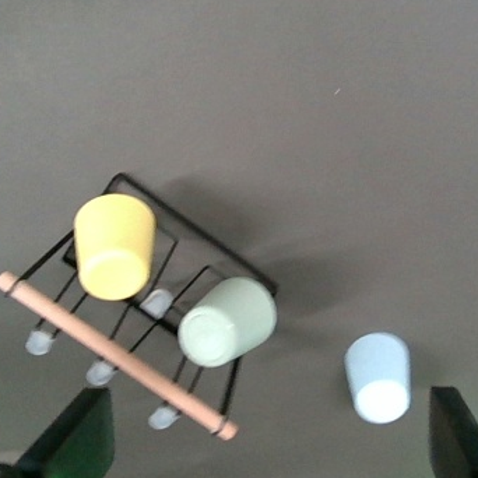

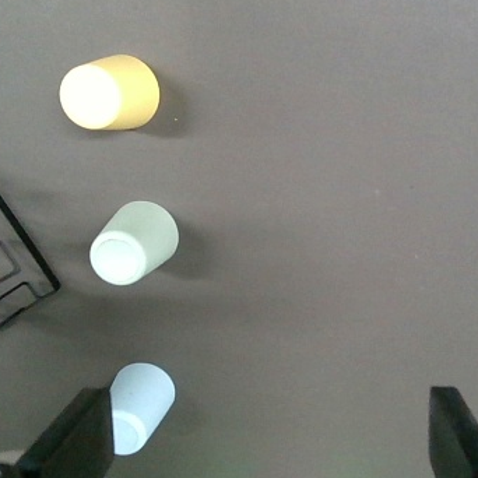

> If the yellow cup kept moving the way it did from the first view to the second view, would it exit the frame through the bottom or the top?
The top
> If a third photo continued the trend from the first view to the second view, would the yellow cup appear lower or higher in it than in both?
Higher
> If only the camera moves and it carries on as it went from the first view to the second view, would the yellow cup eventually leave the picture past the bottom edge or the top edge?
The top edge
